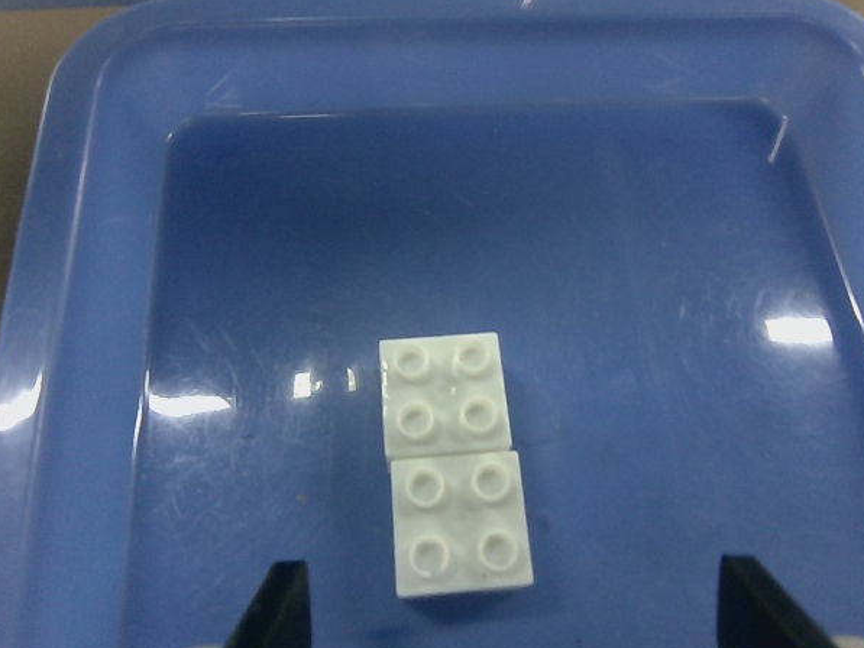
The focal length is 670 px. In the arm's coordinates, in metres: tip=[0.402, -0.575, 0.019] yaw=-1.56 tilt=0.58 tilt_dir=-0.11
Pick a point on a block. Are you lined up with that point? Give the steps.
Block: at (459, 505)
Going straight down, the gripper lands at: (509, 574)
Error right in the picture ≈ -0.012 m
Error up in the picture ≈ 0.015 m
Picture right, in the arm's axes = (cos(yaw), sin(yaw)) = (cos(-1.56), sin(-1.56)) = (0.011, -1.000)
Picture up, in the arm's axes = (-sin(yaw), cos(yaw)) = (1.000, 0.011)
Move = error right * picture right + error up * picture up = -0.012 * (0.011, -1.000) + 0.015 * (1.000, 0.011) = (0.015, 0.012) m
Target = tip + move = (0.402, -0.575) + (0.015, 0.012) = (0.417, -0.563) m
Length of the move = sqrt(0.015^2 + 0.012^2) = 0.019 m
Lined up (within 0.02 m)? 0.019 < 0.02, so yes
